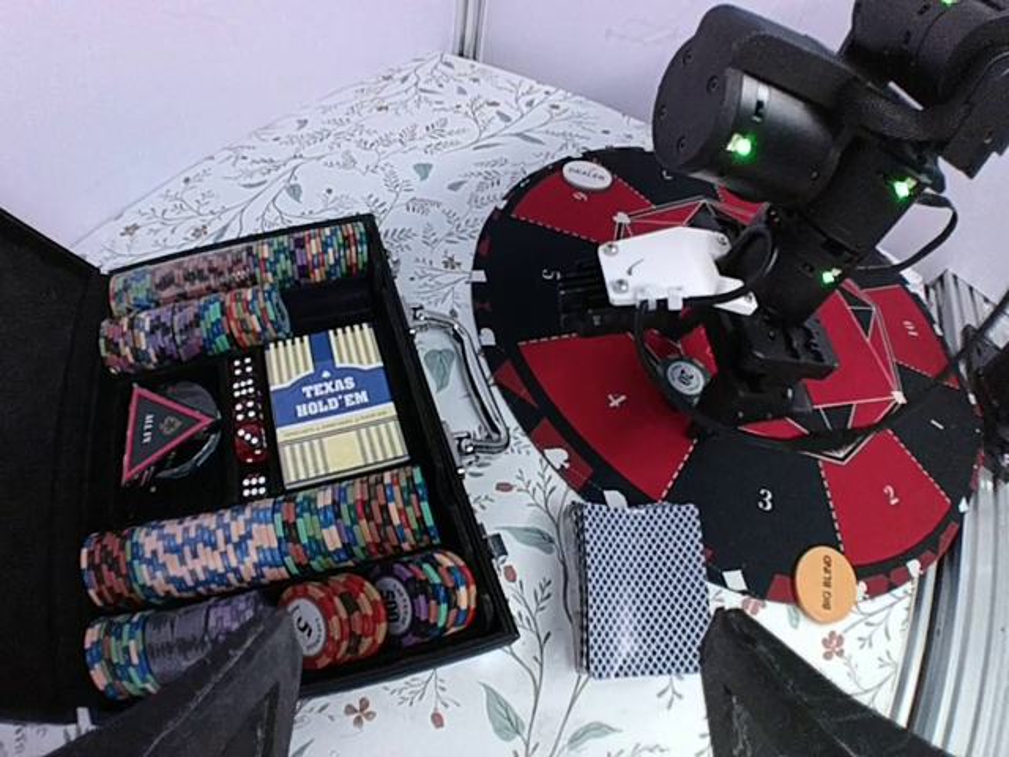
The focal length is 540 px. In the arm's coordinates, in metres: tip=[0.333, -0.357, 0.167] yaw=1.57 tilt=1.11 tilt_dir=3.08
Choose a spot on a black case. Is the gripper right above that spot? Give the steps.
Black case: at (60, 401)
Where the gripper would land: (460, 694)
Offset right in the picture ≈ -0.243 m
Offset up in the picture ≈ 0.117 m
Picture right, in the arm's axes = (cos(yaw), sin(yaw)) = (cos(1.57), sin(1.57)) = (0.001, 1.000)
Picture up, in the arm's axes = (-sin(yaw), cos(yaw)) = (-1.000, 0.001)
Move = offset right * picture right + offset up * picture up = -0.243 * (0.001, 1.000) + 0.117 * (-1.000, 0.001) = (-0.117, -0.243) m
Goal = tip + move = (0.333, -0.357) + (-0.117, -0.243) = (0.216, -0.600) m
Length of the move = sqrt((-0.117)^2 + (-0.243)^2) = 0.270 m
Lined up (within 0.02 m)? 0.270 >= 0.02, so no
